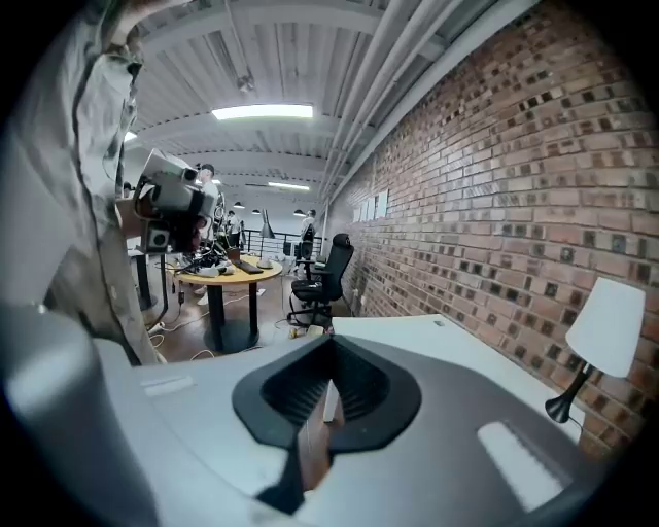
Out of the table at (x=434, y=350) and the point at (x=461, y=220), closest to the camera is the table at (x=434, y=350).
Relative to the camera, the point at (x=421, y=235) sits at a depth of 3.0 ft.
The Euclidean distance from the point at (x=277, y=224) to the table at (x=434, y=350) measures 15.8 ft.
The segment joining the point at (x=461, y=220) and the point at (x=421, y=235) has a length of 1.0 ft.
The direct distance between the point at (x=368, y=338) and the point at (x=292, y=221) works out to 14.9 ft.
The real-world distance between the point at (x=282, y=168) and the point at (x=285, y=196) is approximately 4.0 ft.
